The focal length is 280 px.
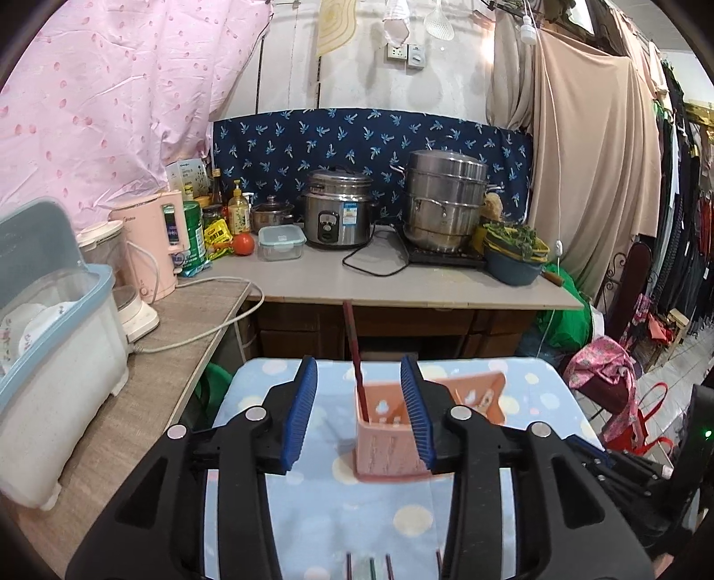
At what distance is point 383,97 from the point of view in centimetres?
100.9

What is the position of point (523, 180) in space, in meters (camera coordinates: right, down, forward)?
(0.738, -0.487, 0.995)

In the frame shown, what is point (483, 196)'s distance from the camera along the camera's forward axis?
0.792m

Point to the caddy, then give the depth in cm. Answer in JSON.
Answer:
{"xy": [388, 451], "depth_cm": 26.6}

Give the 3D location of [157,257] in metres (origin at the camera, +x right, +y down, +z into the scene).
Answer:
(-0.471, -0.075, 0.516)

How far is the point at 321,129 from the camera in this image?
0.980m

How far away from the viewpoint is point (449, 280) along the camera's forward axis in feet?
2.635

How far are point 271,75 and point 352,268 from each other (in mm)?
995

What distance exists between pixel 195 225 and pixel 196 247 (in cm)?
6.7

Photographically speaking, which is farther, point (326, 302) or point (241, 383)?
point (326, 302)

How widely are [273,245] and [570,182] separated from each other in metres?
1.273

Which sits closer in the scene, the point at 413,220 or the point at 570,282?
the point at 413,220

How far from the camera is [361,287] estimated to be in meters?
0.723

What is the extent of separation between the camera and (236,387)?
0.440 meters

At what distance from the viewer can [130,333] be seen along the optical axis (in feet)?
1.270

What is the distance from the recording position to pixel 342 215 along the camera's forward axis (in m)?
0.872

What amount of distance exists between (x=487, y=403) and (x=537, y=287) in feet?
2.252

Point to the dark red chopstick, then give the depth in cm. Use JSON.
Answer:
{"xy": [357, 370], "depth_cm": 28.2}
